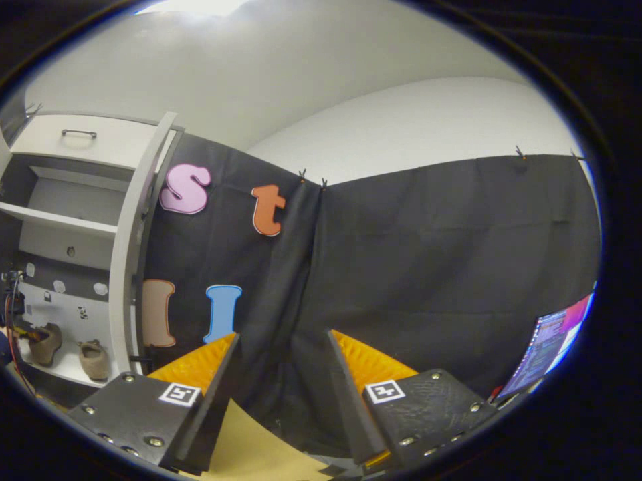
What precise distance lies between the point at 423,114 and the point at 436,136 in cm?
34.8

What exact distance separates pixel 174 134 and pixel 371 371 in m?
0.62

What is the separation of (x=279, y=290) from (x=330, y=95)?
233.9cm

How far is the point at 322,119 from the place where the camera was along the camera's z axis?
81.67 inches

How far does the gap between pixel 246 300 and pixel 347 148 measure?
5.138ft

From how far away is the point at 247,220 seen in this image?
85.7 centimetres

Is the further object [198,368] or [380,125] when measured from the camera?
[380,125]

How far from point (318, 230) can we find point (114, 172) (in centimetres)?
95.2

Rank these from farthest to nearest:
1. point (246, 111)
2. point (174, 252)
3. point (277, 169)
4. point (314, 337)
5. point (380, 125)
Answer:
point (246, 111) → point (380, 125) → point (277, 169) → point (314, 337) → point (174, 252)

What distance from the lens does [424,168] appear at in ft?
3.13

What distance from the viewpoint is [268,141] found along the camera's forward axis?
2.48m

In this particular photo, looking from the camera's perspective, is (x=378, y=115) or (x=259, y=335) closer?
(x=259, y=335)

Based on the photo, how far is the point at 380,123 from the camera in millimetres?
1618

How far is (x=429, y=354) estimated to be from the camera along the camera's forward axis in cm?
61.5

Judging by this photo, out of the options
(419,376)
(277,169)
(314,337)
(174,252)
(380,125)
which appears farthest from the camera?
(380,125)

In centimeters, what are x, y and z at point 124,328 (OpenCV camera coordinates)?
(-18.4, 9.9, 12.6)

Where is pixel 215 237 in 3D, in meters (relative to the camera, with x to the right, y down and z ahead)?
(-0.402, -0.015, 0.754)

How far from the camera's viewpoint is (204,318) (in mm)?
680

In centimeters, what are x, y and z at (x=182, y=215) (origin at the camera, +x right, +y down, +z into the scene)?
(-49.9, -10.9, 66.4)

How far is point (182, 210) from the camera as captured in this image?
0.66 meters

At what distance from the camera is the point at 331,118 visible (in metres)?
2.01

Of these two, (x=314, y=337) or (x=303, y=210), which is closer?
(x=314, y=337)

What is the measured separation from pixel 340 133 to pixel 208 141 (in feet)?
4.62
